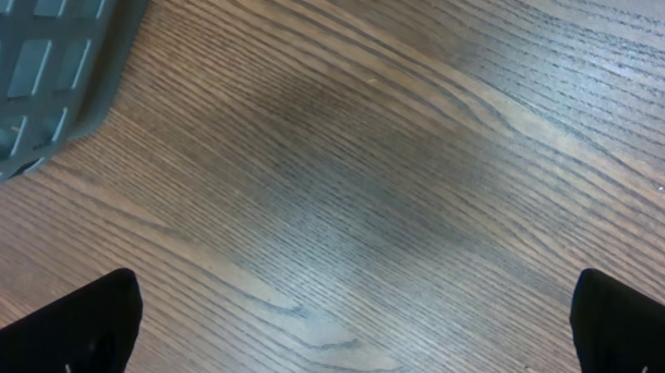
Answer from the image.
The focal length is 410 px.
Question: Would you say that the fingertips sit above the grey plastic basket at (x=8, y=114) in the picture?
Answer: No

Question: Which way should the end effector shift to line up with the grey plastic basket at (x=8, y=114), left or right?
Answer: Left

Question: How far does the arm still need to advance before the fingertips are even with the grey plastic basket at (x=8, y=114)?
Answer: 3.3in

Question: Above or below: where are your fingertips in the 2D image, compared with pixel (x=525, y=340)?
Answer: Above

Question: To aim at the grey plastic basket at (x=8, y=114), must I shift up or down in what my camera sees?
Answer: Up

